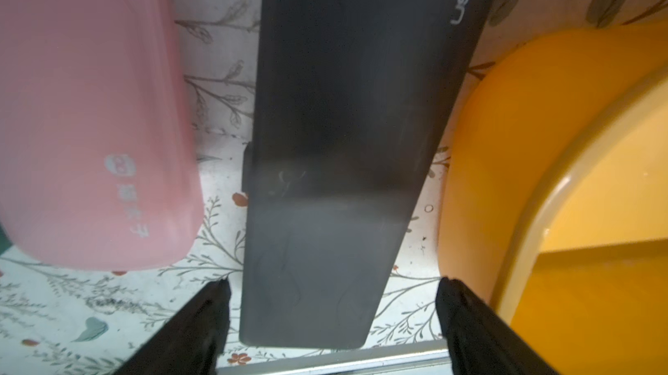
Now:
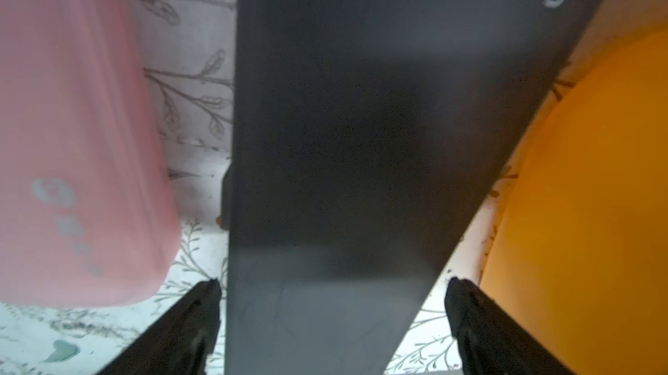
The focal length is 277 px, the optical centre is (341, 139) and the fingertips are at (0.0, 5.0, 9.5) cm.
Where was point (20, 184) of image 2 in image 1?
[95, 160]
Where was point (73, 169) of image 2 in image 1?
[134, 150]
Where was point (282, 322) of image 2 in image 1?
[288, 273]
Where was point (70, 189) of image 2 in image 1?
[132, 162]
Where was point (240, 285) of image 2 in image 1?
[254, 239]
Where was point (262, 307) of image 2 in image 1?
[272, 258]
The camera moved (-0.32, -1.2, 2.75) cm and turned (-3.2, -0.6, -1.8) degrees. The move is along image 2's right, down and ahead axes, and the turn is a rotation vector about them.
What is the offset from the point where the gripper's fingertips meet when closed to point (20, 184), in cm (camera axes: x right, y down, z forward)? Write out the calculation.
Match in image 1: (95, 160)
Lens distortion: small
Corrected for the turn = (95, 160) rotated by (3.2, 0.6, 1.8) degrees = (100, 137)
Shift in x = 100 − 20 = 80 px
Pixels from centre = 100 − 341 = -241 px
Depth = (focal length × move right − pixels from centre × move ahead) / shift = (277 × (-0.32) − (-241) × 2.75) / 80 = (-88.64 − (-662.75)) / 80 = 574.11 / 80 = 7.2 cm
Right of the camera = (x − centre x) × depth / focal length = (20 − 341) × 7.2 / 277 = -8.3 cm
Down from the camera = (y − centre y) × depth / focal length = (184 − 139) × 7.2 / 277 = 1.2 cm
Offset = (right, down, depth) − fingertips = (-8.3, 1.2, 7.2) − (0.0, 5.0, 9.5) = (-8.3, -3.8, -2.3) cm
Between the fingers? no
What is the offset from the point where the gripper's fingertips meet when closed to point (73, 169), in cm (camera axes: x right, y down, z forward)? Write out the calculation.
Match in image 1: (134, 150)
Lens distortion: small
Corrected for the turn = (134, 150) rotated by (3.2, 0.6, 1.8) degrees = (138, 128)
Shift in x = 138 − 73 = 65 px
Pixels from centre = 138 − 341 = -203 px
Depth = (focal length × move right − pixels from centre × move ahead) / shift = (277 × (-0.32) − (-203) × 2.75) / 65 = (-88.64 − (-558.25)) / 65 = 469.61 / 65 = 7.2 cm
Right of the camera = (x − centre x) × depth / focal length = (73 − 341) × 7.2 / 277 = -7.0 cm
Down from the camera = (y − centre y) × depth / focal length = (169 − 139) × 7.2 / 277 = 0.8 cm
Offset = (right, down, depth) − fingertips = (-7.0, 0.8, 7.2) − (0.0, 5.0, 9.5) = (-7.0, -4.2, -2.3) cm
Between the fingers? no
